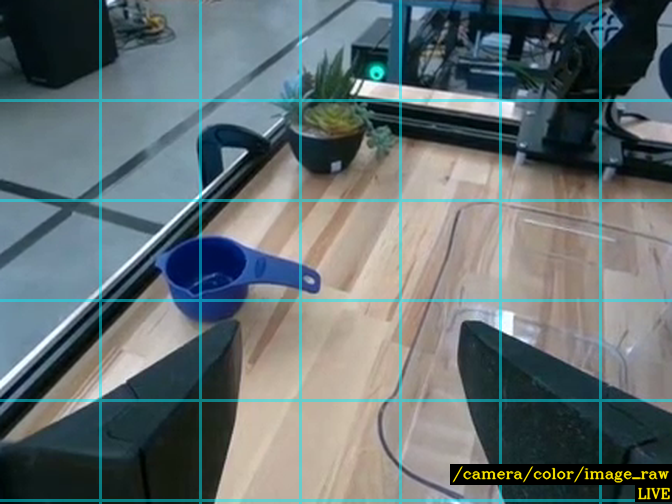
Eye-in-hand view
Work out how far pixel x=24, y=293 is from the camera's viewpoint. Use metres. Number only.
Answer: 1.722
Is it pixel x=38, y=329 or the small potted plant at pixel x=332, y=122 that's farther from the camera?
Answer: pixel x=38, y=329
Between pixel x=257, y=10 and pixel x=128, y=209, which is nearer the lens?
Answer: pixel x=128, y=209
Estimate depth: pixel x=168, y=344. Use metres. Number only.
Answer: 0.429
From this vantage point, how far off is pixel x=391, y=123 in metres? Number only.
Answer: 0.739
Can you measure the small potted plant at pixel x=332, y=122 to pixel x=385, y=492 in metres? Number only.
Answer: 0.420
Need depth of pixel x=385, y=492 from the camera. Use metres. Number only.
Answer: 0.335
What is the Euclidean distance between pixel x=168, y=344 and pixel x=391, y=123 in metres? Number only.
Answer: 0.466
